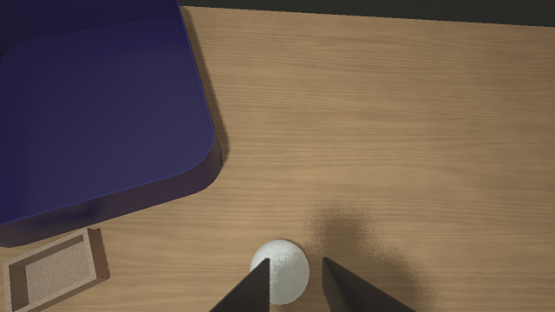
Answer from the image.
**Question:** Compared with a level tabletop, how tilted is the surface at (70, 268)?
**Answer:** 0°

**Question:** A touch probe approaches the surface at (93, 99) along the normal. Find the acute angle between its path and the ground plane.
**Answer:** 90°

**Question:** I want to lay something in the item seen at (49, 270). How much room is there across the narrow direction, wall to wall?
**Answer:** 43 mm

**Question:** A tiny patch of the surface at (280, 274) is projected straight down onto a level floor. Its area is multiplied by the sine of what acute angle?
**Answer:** 83°

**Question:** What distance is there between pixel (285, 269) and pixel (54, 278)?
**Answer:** 232 mm

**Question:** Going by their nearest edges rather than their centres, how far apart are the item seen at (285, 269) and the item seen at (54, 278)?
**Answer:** 143 mm

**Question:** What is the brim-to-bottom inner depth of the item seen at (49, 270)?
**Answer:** 19 mm

